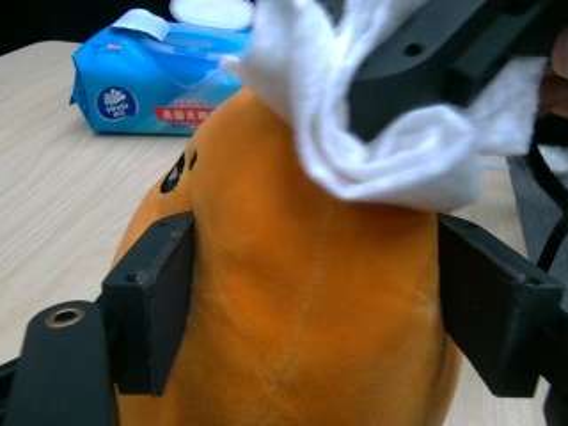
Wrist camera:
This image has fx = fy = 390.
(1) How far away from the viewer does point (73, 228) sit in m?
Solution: 0.249 m
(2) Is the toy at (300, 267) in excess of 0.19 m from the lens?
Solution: No
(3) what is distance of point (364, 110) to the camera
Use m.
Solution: 0.064 m
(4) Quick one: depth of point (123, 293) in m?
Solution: 0.065 m
